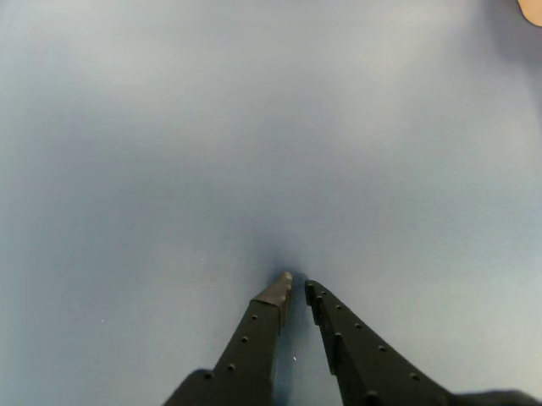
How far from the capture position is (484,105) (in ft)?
0.396

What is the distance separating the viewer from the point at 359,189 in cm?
12.2

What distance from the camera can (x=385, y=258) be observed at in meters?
0.121

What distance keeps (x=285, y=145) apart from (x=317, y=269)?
7.6cm

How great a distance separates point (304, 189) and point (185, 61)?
10.9 centimetres

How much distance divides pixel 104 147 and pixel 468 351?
0.249 metres

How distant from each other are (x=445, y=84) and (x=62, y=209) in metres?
0.244

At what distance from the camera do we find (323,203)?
123 mm

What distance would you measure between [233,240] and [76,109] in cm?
12.9

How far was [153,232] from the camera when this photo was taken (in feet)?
0.414

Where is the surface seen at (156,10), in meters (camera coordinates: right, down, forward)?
(-0.070, -0.124, 0.132)

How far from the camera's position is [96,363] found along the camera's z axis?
0.126 m

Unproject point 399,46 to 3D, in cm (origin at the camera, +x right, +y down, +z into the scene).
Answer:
(8.1, -9.4, 12.4)

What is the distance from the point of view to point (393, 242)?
121mm

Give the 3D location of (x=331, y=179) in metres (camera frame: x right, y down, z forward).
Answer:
(0.039, -0.014, 0.123)

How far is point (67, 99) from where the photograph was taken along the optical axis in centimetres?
13.1

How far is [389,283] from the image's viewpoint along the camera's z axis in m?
0.121

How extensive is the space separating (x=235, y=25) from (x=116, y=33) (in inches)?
3.04
